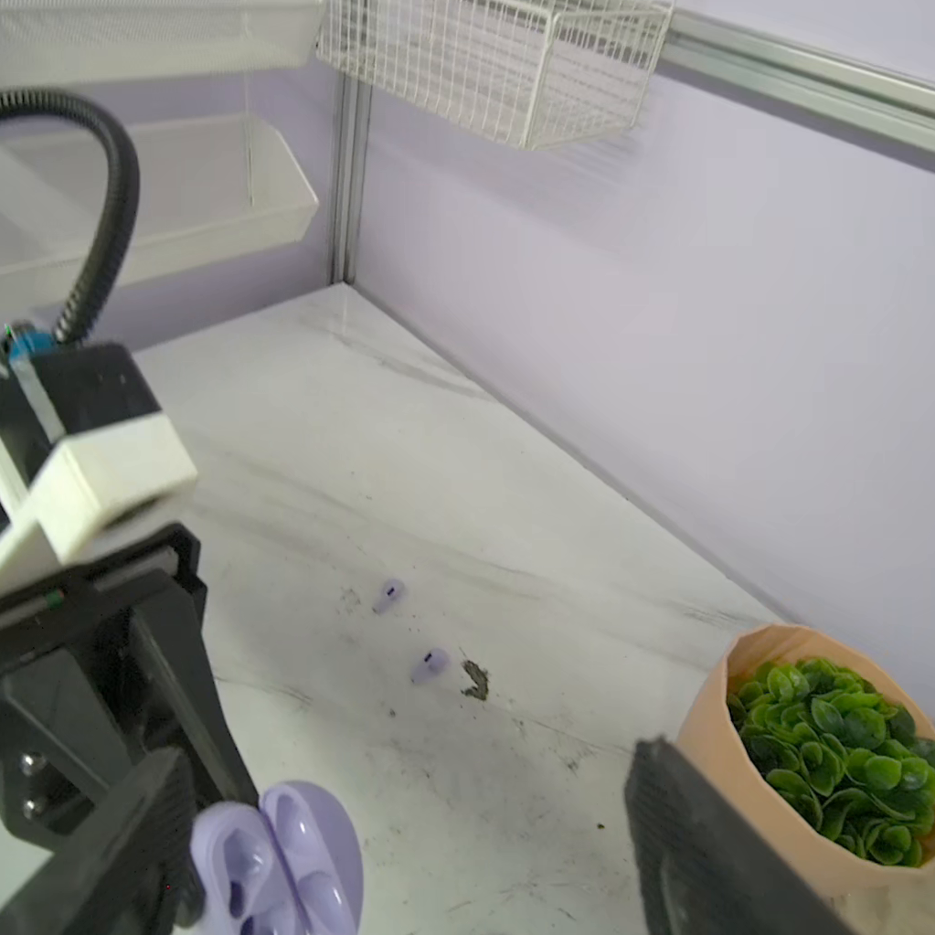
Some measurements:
Query: If a hook dragged the lilac charging case at column 278, row 856 horizontally until it lined up with the picture's centre, would it move left or right?
Result: right
Query: To tow the tan pot at column 826, row 864 toward the nearer side edge of the picture, do you pull it left?
Result: no
